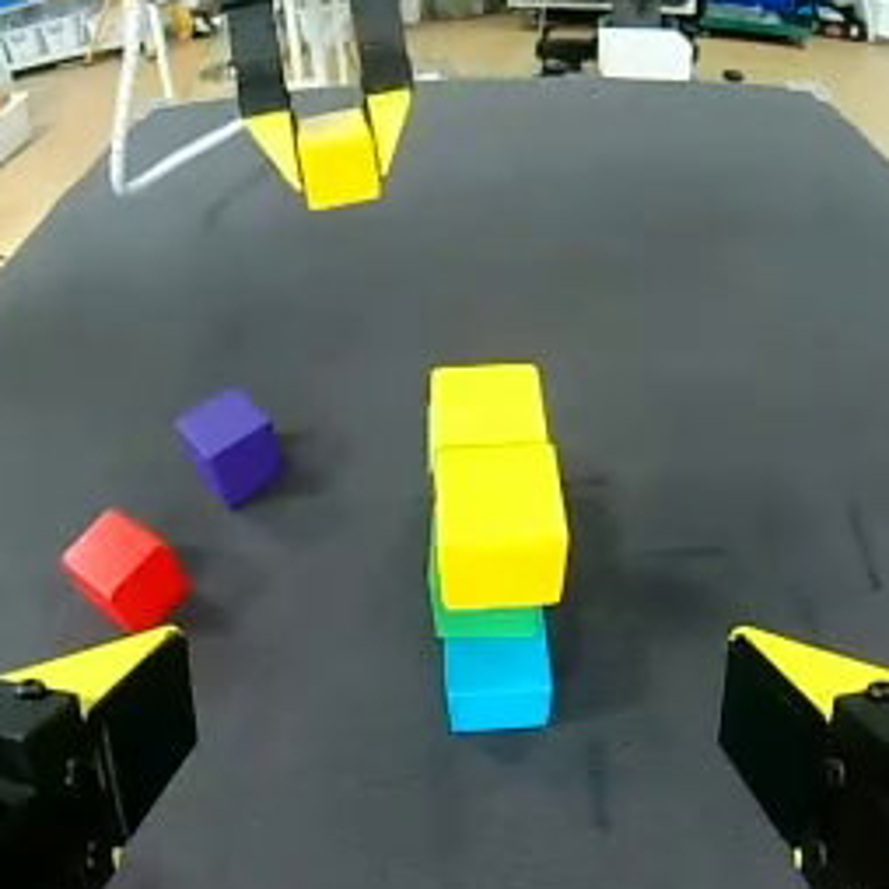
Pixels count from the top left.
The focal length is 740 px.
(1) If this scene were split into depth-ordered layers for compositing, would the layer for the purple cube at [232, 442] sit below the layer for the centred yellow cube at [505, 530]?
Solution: yes
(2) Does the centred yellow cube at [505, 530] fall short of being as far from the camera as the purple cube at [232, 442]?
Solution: yes
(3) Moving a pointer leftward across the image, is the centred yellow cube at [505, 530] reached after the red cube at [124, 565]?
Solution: no
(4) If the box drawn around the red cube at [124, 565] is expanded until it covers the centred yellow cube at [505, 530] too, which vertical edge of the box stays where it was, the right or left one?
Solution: left
